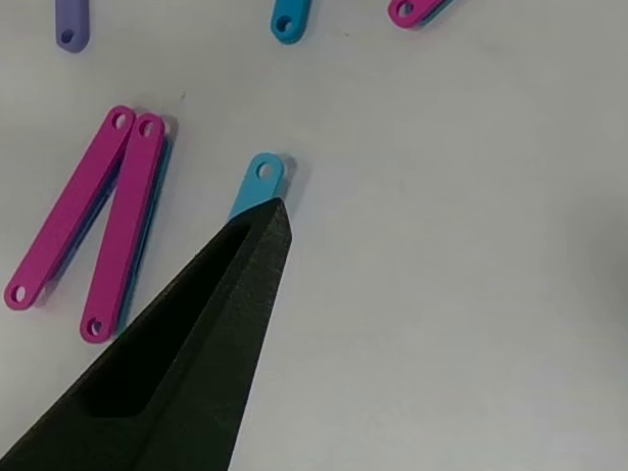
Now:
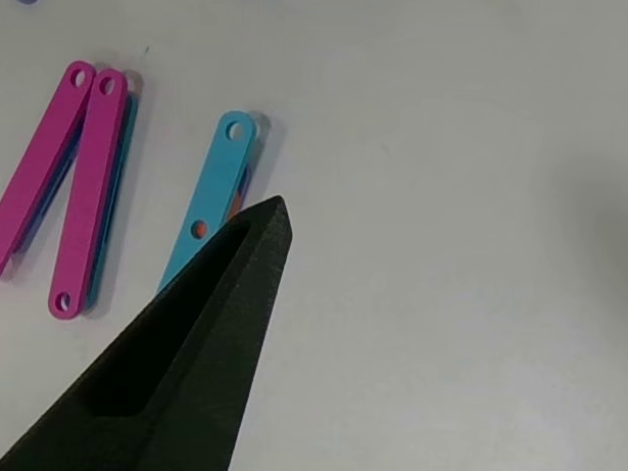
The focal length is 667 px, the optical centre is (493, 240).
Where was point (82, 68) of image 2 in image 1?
[123, 112]
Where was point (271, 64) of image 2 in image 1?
[298, 112]
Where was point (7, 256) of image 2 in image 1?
[42, 284]
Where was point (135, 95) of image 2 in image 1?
[170, 137]
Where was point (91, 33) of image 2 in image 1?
[132, 80]
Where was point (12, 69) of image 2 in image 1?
[56, 112]
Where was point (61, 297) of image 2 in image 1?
[92, 323]
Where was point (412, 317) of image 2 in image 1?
[423, 344]
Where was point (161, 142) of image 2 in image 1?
[193, 180]
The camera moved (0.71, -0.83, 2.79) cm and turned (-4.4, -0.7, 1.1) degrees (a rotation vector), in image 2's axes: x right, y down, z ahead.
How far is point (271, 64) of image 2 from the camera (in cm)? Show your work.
Match in image 1: (298, 112)
Lens distortion: small
With the camera's turn undone = (298, 112) rotated by (4.4, 0.7, -1.1) degrees = (301, 62)
Shift in x = 301 - 271 = 30 px
Pixels from centre = 301 - 493 = -192 px
Depth = (focal length × move right - pixels from centre × move ahead) / shift = (667 × 0.71 - (-192) × 2.79) / 30 = (473.57 - (-535.68)) / 30 = 1009.25 / 30 = 33.6 cm
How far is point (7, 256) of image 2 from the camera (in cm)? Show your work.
Match in image 1: (42, 284)
Lens distortion: small
With the camera's turn undone = (42, 284) rotated by (4.4, 0.7, -1.1) degrees = (55, 241)
Shift in x = 55 - 7 = 48 px
Pixels from centre = 55 - 493 = -438 px
Depth = (focal length × move right - pixels from centre × move ahead) / shift = (667 × 0.71 - (-438) × 2.79) / 48 = (473.57 - (-1222.02)) / 48 = 1695.59 / 48 = 35.3 cm
